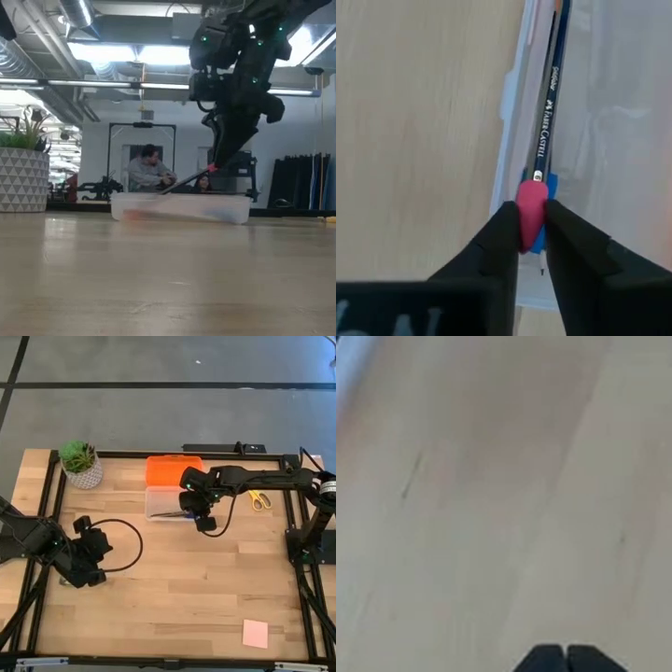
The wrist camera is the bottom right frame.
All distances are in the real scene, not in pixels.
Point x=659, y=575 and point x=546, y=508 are 6 centimetres apart.
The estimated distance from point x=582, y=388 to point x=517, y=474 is 5 centimetres.
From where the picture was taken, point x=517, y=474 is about 34 centimetres away.
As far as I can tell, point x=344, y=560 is 33 centimetres from the camera.
